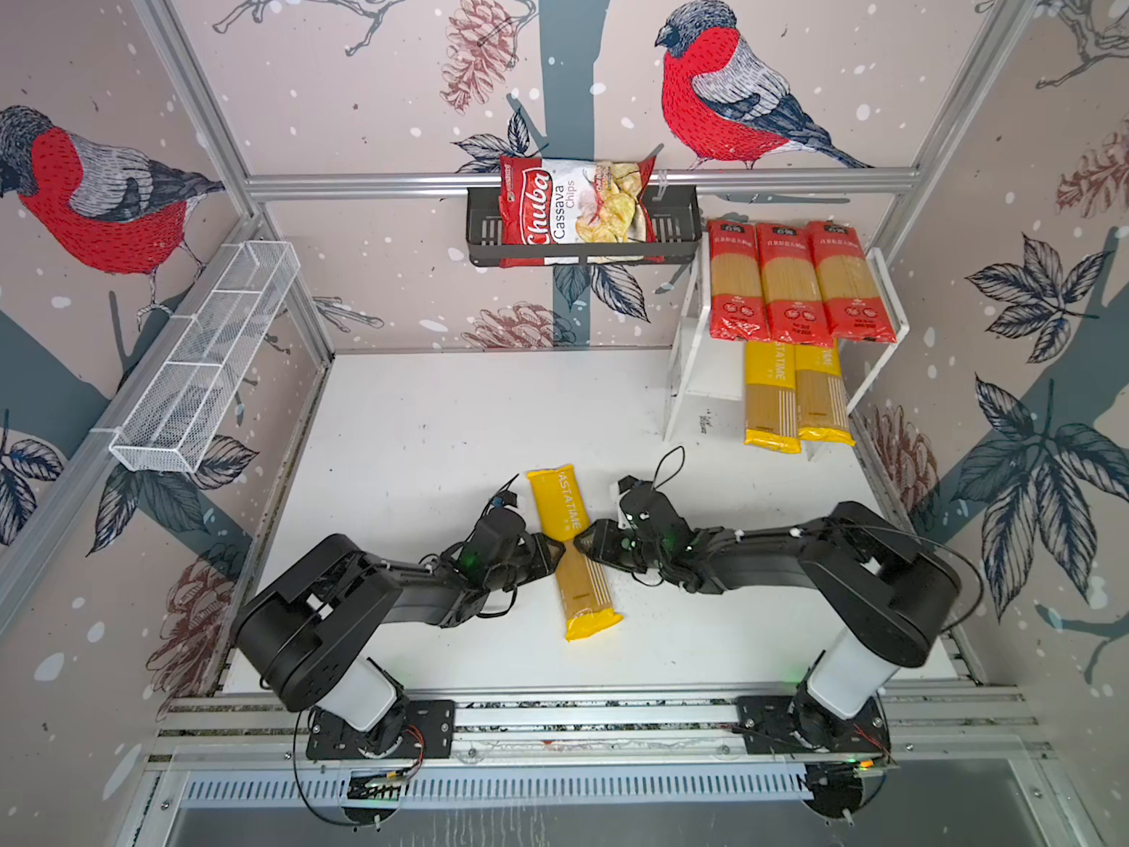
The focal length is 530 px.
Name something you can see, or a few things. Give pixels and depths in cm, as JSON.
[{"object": "red cassava chips bag", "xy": [595, 201], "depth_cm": 88.6}]
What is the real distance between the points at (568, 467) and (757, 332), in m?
0.436
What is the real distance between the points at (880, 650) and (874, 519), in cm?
11.8
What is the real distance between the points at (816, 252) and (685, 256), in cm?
21.8
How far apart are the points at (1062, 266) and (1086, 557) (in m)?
0.373
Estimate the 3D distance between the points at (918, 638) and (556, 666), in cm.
51.8
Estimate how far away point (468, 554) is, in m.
0.725
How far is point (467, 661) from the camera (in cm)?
81.2
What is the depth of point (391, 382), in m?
1.208
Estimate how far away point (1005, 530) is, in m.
0.791
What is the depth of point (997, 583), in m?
0.808
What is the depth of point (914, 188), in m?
0.945
